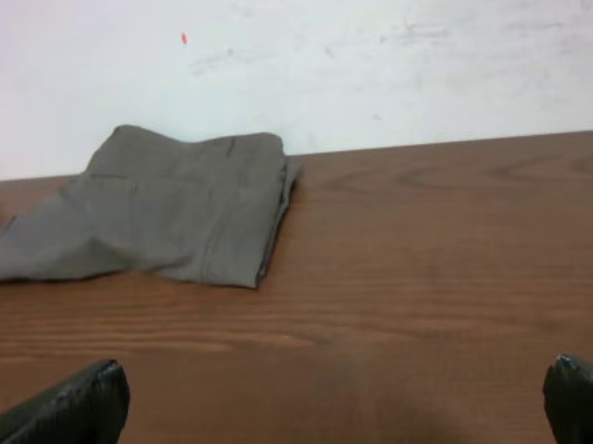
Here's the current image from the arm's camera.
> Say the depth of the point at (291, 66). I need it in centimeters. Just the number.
53.4
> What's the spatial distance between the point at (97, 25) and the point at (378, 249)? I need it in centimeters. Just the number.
41.4
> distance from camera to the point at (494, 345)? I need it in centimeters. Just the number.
29.5
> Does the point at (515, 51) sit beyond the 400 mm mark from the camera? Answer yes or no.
yes
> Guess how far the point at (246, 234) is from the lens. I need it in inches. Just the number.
16.1
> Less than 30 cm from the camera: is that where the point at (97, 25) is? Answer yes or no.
no
